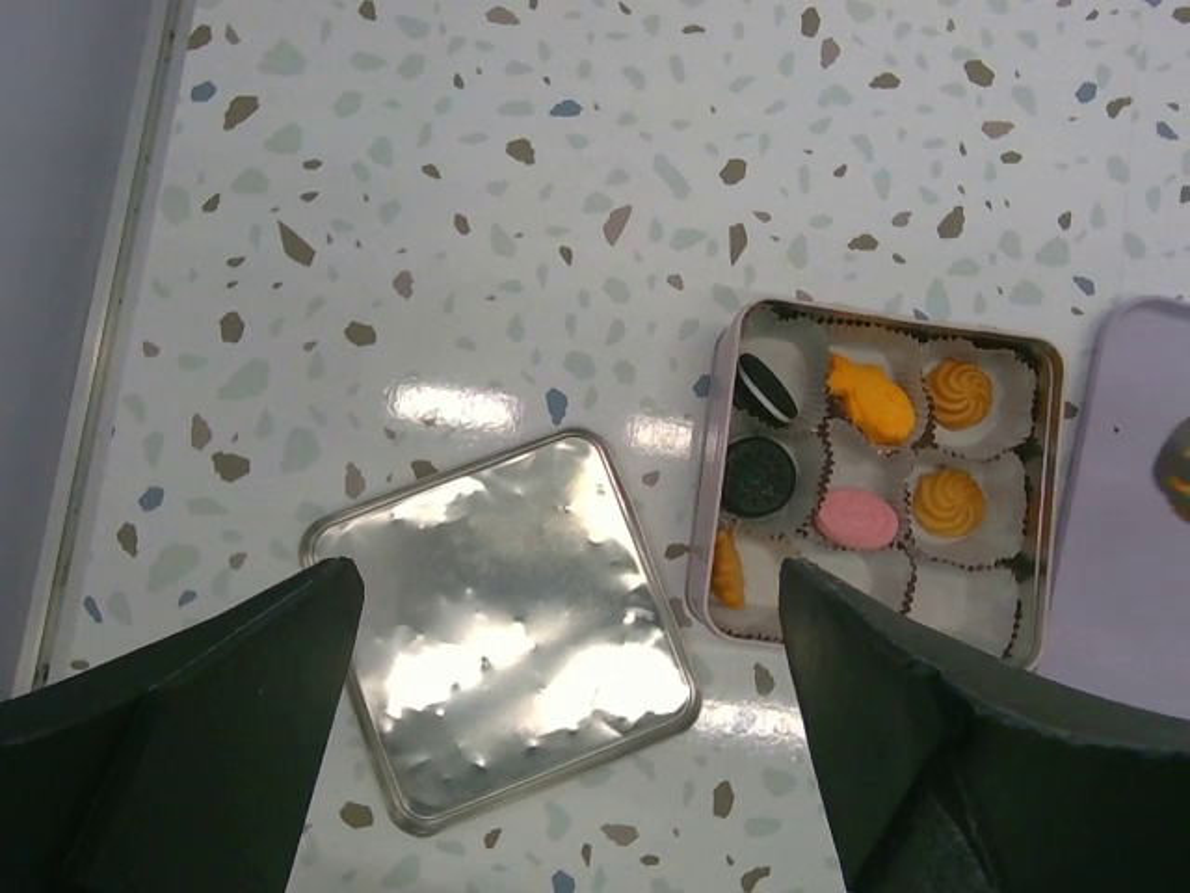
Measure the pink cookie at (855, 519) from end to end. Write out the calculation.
Actual size ≈ 4.3 cm
Endpoints: (822, 502), (895, 539)
Apparent size = √((895 − 822)² + (539 − 502)²) = 82 px
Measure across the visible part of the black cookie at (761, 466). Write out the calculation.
Actual size ≈ 4.5 cm
Endpoints: (756, 517), (764, 437)
Apparent size = √((764 − 756)² + (517 − 437)²) = 80 px
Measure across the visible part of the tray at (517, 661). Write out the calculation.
Actual size ≈ 18.5 cm
Endpoints: (441, 475), (556, 780)
Apparent size = √((556 − 441)² + (780 − 475)²) = 326 px
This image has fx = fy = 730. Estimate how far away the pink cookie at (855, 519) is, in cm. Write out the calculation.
Depth = focal length × actual size / apparent size = 730 × 4.3 / 82 = 38.3 cm
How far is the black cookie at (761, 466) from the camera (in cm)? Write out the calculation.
Depth = focal length × actual size / apparent size = 730 × 4.5 / 80 = 41.1 cm
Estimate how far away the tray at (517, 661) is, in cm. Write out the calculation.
Depth = focal length × actual size / apparent size = 730 × 18.5 / 326 = 41.4 cm
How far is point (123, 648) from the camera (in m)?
0.405
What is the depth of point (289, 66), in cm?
44.0
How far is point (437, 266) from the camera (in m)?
0.432
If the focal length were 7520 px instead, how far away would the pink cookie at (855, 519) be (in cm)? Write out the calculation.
Depth = focal length × actual size / apparent size = 7520 × 4.3 / 82 = 394.3 cm
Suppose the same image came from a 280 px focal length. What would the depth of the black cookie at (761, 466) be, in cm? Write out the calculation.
Depth = focal length × actual size / apparent size = 280 × 4.5 / 80 = 15.8 cm
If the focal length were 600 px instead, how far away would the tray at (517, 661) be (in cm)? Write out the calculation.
Depth = focal length × actual size / apparent size = 600 × 18.5 / 326 = 34.0 cm
